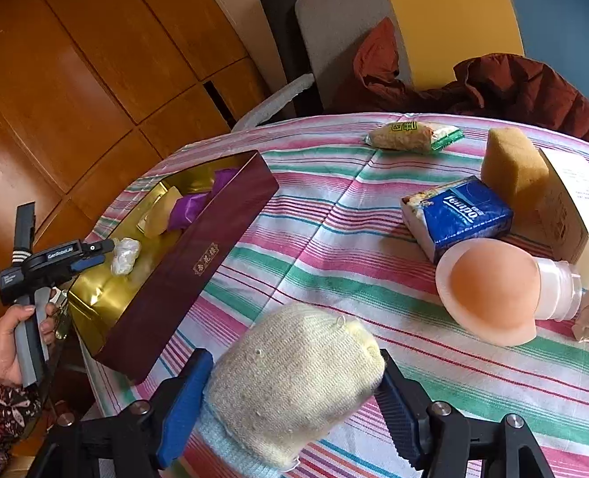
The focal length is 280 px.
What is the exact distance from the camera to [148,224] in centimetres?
37.0

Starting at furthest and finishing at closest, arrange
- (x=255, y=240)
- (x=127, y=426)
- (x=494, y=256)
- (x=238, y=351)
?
(x=255, y=240), (x=494, y=256), (x=238, y=351), (x=127, y=426)

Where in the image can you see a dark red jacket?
(515,87)

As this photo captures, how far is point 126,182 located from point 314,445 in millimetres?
1089

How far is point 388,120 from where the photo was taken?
35.3 cm

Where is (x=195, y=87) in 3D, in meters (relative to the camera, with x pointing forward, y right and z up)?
(1.066, -0.440, 0.714)

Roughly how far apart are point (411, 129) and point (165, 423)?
0.307 metres

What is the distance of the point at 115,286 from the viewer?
1.205 ft

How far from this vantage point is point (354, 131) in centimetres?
36.1

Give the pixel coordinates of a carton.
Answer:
[581,217]

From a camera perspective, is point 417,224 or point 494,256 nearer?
point 494,256

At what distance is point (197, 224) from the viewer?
238mm

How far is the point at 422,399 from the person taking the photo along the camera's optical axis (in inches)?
2.84

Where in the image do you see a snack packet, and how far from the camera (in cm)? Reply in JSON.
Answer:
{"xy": [412, 137], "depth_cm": 25.8}

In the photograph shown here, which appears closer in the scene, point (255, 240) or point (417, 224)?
point (417, 224)

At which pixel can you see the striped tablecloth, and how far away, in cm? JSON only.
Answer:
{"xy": [336, 244], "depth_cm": 22.2}

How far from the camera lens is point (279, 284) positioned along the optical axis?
21.6 cm

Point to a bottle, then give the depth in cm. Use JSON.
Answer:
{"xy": [492, 293], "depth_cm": 11.0}

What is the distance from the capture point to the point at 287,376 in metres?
0.084

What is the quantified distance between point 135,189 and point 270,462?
2.896 feet

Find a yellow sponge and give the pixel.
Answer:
(515, 168)

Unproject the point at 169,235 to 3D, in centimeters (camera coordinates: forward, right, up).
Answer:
(38.1, -18.7, 1.0)

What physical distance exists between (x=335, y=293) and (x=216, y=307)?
106 mm
